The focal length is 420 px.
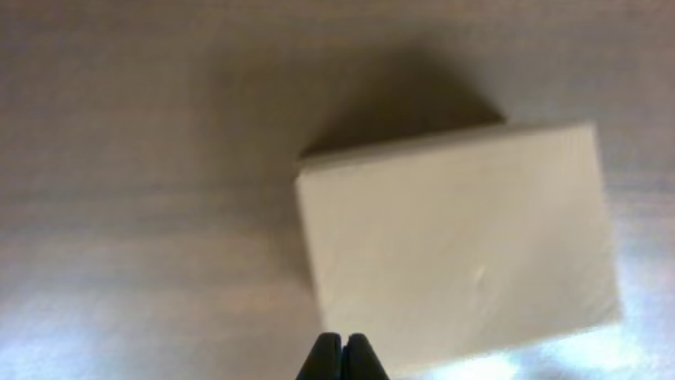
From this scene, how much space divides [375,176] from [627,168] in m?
0.285

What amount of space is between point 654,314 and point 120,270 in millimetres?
524

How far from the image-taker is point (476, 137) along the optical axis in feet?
0.888

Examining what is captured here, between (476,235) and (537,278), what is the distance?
5.4cm

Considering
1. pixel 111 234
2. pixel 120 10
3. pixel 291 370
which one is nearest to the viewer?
pixel 120 10

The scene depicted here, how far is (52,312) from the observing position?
0.353m

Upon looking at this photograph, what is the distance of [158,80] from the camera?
1.086ft

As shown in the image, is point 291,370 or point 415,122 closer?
point 415,122

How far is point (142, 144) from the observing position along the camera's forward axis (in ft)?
1.108

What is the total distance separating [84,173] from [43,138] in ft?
0.125

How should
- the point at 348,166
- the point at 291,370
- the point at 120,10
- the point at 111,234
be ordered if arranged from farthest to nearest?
1. the point at 291,370
2. the point at 111,234
3. the point at 120,10
4. the point at 348,166

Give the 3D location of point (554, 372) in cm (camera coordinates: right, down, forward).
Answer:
(22.6, 19.1, 42.1)

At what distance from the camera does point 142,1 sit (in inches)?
12.61

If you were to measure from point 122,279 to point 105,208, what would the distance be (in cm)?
6.2

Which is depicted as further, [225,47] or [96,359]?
[96,359]

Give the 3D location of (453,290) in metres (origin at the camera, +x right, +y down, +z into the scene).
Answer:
(0.076, 0.065, 0.269)

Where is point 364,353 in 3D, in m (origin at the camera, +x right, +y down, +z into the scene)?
(0.005, 0.031, 0.078)

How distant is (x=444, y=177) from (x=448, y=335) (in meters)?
0.101

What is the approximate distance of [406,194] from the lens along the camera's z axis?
26.3 cm

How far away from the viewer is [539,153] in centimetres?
26.7

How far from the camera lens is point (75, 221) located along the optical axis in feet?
1.124

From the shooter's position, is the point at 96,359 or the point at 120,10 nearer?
the point at 120,10

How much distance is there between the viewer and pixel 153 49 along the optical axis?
327 millimetres
